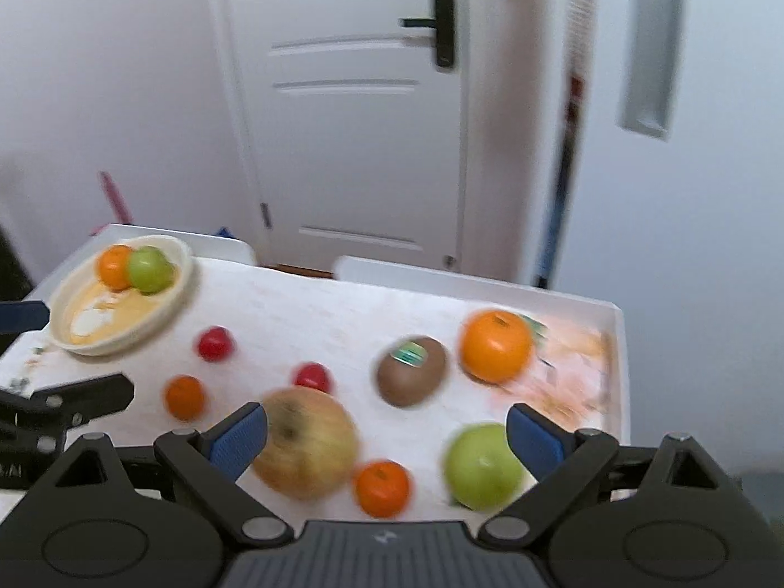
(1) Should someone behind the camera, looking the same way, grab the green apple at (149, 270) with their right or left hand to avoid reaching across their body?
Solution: Left.
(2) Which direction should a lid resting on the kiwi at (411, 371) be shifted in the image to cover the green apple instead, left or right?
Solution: Left.
